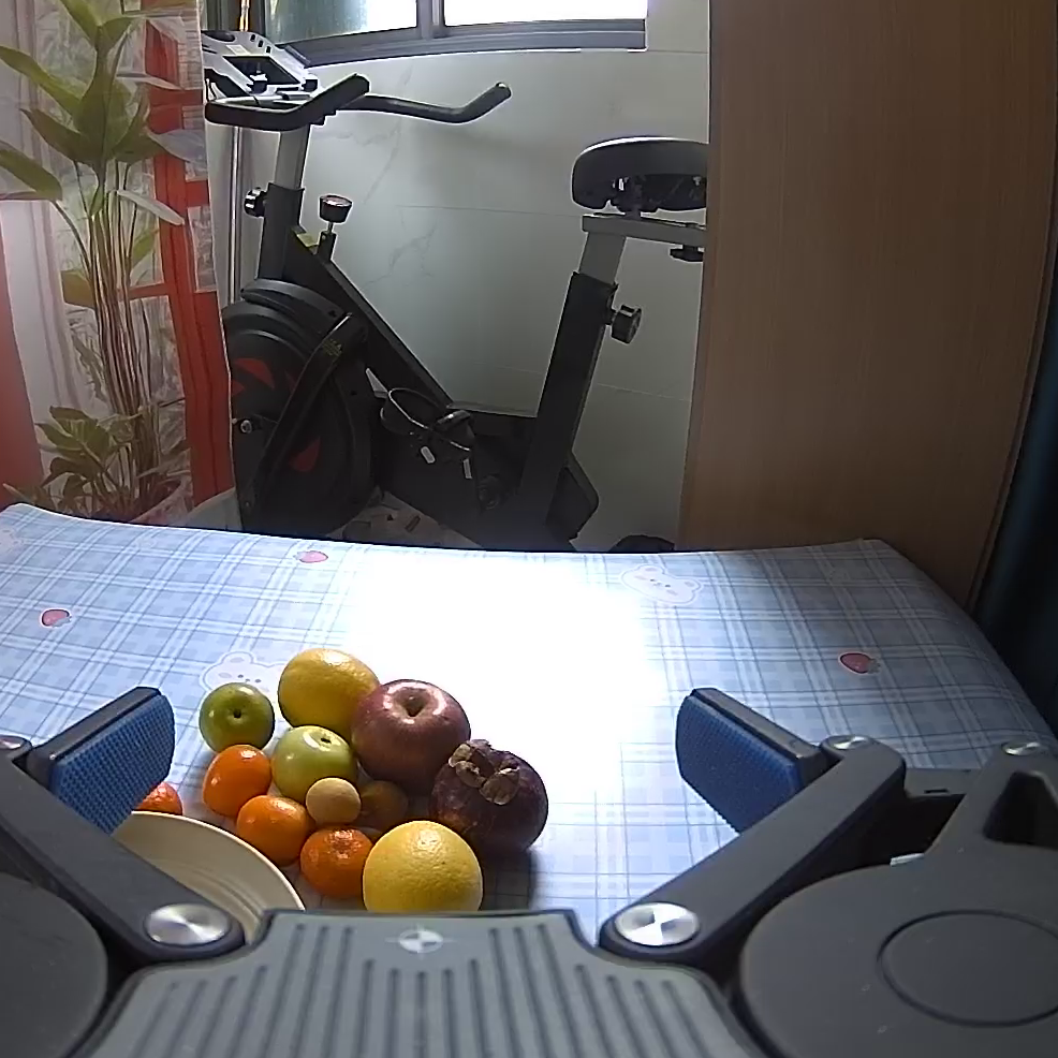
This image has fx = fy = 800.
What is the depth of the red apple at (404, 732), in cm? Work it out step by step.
Physical size ≈ 6.2 cm
Edges: (369, 776), (441, 688)
Size in the image = √((441 - 369)² + (776 - 688)²) = 114 px
Distance from the camera = focal length · physical size / size in the image = 800 · 6.2 / 114 = 43.5 cm
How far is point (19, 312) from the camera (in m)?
1.022
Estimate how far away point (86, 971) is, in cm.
4.9
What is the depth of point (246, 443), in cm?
152.2
